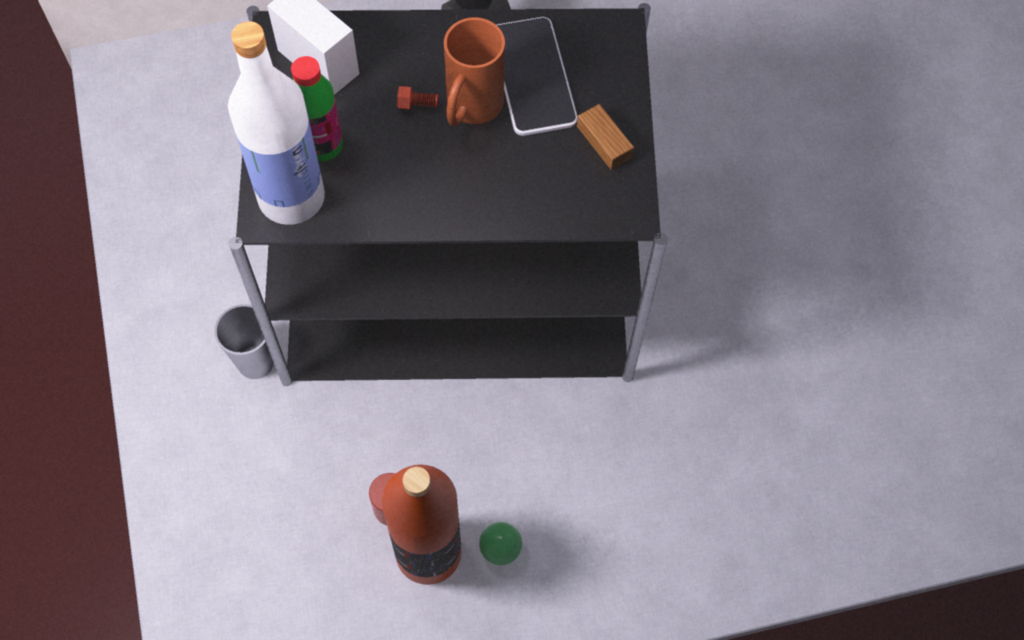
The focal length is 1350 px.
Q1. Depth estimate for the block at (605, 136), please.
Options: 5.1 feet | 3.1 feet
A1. 5.1 feet

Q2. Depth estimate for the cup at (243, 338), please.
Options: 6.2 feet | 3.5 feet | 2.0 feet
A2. 6.2 feet

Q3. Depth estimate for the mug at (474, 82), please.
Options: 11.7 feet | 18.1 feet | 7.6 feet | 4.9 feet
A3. 4.9 feet

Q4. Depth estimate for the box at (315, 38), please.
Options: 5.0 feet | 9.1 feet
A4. 5.0 feet

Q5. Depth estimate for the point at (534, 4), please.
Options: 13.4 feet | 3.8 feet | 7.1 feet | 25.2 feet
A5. 7.1 feet

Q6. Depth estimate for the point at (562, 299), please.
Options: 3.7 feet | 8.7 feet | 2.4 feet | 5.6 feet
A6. 5.6 feet

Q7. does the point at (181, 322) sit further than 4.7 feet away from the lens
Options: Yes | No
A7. Yes

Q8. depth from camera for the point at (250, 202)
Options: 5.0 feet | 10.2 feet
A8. 5.0 feet

